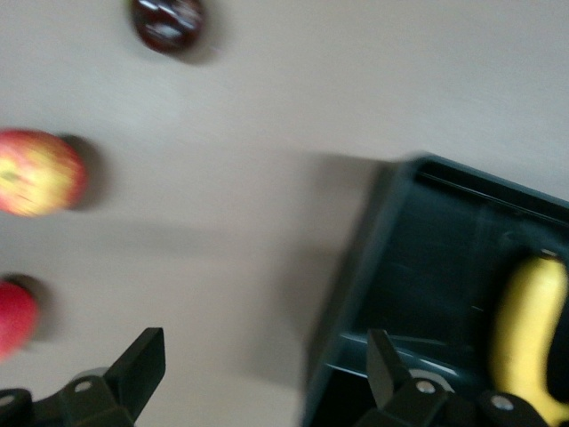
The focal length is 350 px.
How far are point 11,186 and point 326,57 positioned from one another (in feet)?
0.92

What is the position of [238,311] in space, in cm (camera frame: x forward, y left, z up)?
(35.6, 5.0, -9.8)

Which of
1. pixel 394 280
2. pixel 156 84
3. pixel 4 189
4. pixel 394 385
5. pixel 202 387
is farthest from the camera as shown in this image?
pixel 202 387

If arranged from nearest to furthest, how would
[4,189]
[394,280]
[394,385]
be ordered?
[394,385]
[4,189]
[394,280]

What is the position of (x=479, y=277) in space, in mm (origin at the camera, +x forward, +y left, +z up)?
(343, -193, -61)

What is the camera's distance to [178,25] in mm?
254

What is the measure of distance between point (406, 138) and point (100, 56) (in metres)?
0.28

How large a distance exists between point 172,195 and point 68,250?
0.12 metres

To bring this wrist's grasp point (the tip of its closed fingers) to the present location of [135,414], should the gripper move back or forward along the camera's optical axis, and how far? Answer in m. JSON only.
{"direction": "back", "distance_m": 0.037}

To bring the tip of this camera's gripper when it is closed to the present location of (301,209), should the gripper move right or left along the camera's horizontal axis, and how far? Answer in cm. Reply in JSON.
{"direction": "right", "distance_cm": 2.4}

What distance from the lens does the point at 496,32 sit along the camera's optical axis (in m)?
0.29

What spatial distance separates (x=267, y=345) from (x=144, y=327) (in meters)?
0.13

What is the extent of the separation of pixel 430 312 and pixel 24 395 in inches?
13.39

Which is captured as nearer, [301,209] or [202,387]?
[301,209]

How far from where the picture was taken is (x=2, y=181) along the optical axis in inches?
10.50

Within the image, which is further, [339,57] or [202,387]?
[202,387]

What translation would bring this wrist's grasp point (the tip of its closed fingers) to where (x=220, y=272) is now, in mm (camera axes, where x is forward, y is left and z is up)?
(183, 57, 7)

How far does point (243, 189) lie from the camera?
329 millimetres

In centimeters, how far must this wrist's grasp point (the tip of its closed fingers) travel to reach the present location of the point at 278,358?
22.2

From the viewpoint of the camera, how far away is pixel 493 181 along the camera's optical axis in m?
0.26

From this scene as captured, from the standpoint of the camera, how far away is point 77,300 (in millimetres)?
356

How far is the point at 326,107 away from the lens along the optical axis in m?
0.31

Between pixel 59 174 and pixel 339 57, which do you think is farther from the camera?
pixel 339 57

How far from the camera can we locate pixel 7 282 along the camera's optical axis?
0.35 m

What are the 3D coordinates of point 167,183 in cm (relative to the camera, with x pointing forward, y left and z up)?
(32.9, 11.4, 3.2)

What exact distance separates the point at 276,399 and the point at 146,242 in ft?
0.73

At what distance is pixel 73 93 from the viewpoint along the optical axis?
31.1cm
